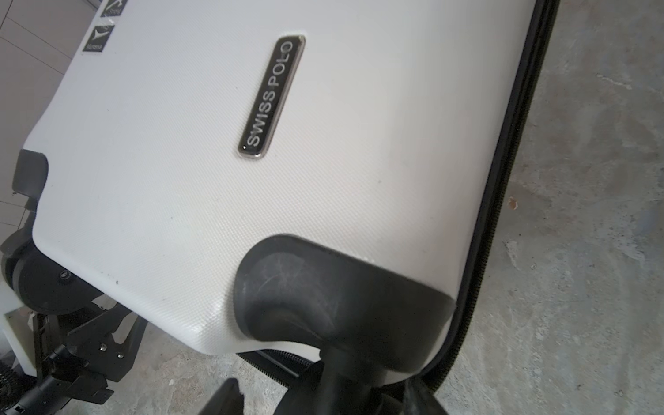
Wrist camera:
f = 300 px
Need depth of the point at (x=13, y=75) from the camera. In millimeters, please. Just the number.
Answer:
559
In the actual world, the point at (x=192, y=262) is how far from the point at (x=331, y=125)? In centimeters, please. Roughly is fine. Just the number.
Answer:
8
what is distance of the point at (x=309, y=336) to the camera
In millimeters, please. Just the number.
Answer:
102
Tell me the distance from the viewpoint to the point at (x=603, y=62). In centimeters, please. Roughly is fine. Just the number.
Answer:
29
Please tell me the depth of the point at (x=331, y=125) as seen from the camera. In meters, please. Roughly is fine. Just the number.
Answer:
0.12
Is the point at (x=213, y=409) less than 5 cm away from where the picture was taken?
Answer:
No.
